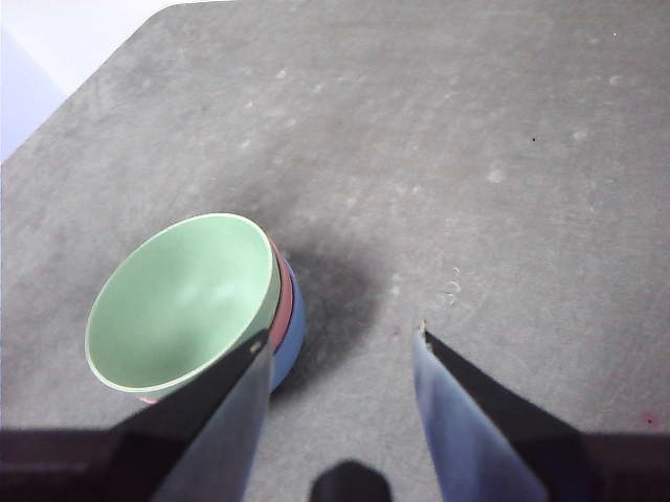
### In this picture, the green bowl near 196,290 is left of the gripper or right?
left

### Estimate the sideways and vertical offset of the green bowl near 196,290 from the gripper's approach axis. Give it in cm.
13.4 cm to the left, 11.8 cm down

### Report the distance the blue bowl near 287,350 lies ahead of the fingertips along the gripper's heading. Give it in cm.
19.1 cm

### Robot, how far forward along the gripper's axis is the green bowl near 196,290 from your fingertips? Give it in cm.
27.4 cm

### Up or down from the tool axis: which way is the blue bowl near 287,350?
down

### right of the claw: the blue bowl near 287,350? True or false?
false

